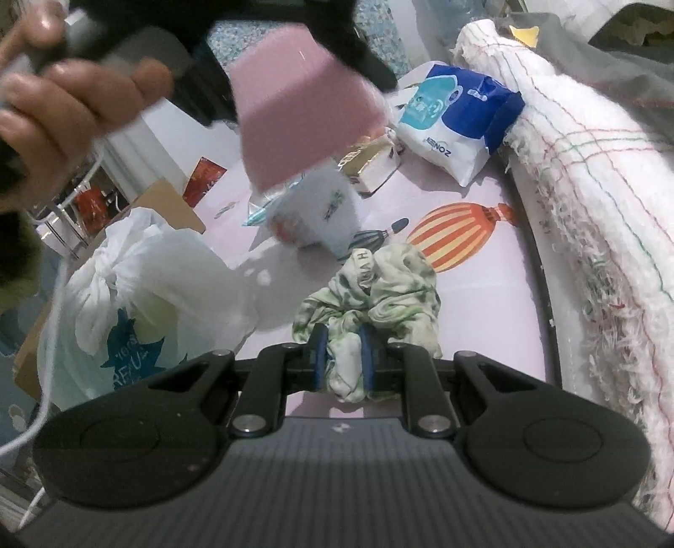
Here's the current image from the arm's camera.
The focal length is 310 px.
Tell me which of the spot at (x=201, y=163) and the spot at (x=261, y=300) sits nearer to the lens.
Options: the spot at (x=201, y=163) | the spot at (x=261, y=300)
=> the spot at (x=261, y=300)
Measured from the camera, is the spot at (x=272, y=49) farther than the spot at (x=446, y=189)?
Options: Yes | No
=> No
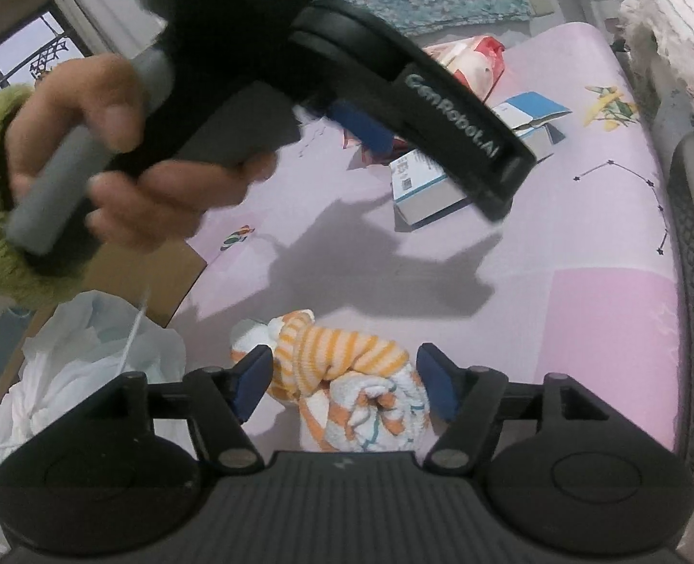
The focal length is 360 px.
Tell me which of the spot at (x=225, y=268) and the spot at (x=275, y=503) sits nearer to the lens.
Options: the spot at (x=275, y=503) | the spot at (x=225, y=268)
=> the spot at (x=275, y=503)
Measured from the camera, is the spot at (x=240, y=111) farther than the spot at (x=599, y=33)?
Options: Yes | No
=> No
